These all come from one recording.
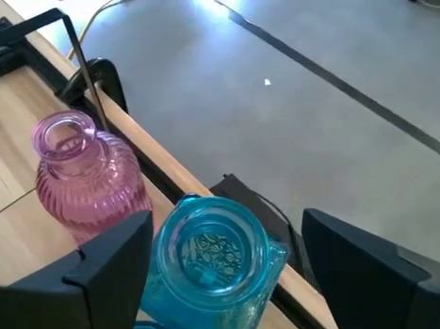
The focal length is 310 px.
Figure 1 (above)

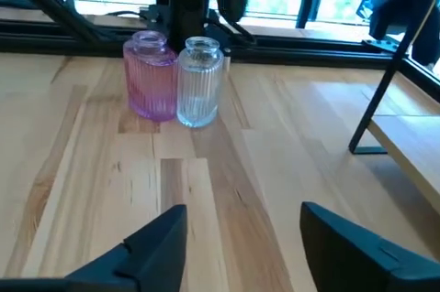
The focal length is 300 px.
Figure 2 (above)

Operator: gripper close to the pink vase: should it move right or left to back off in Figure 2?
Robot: Right.
